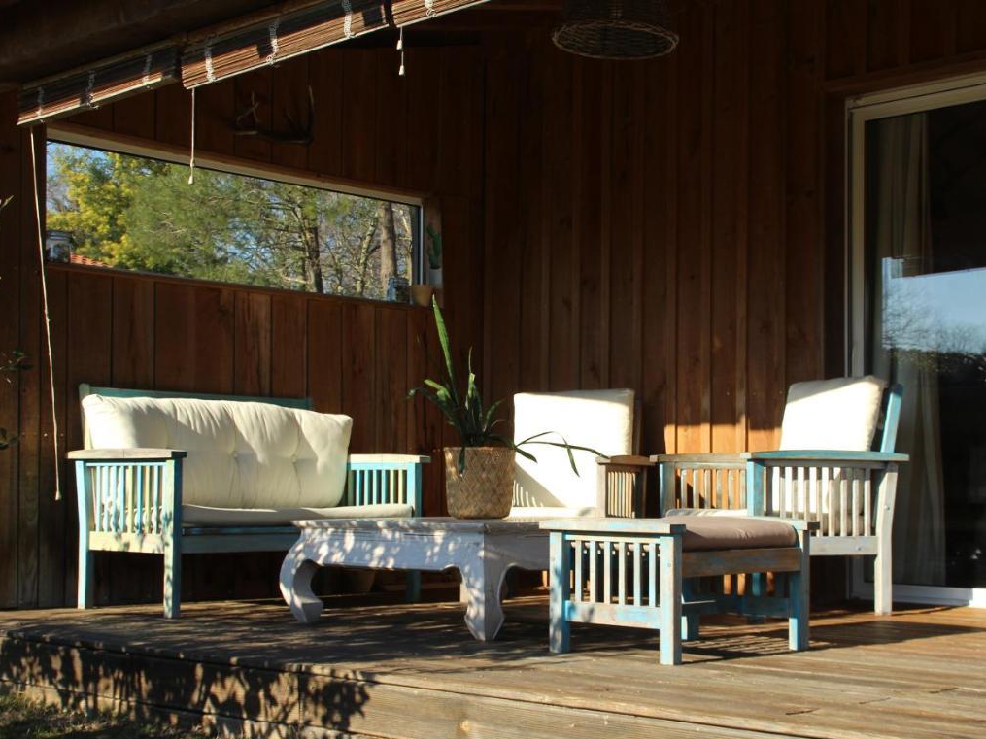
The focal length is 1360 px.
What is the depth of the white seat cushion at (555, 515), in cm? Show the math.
Endpoints: (508, 515), (603, 515)
Actual span: about 38.8 cm
Span in the image = 603 - 508 = 95 px
Distance from the camera = focal length * actual span / span in the image = 1360 * 38.8 / 95 = 555.5 cm
